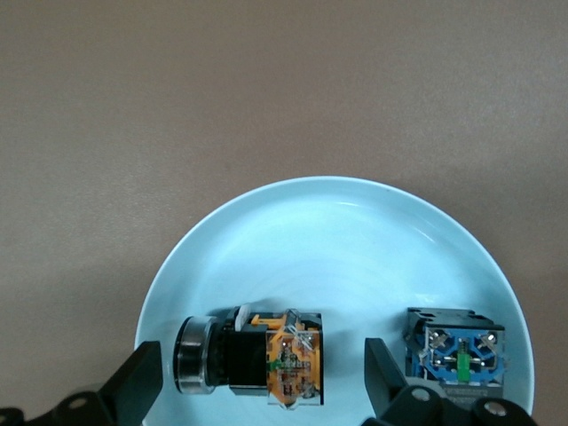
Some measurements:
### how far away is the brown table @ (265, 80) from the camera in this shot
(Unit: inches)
Along the camera's viewing axis, the brown table @ (265, 80) is 7.0 inches out.

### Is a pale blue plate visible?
yep

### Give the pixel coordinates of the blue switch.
(455, 345)

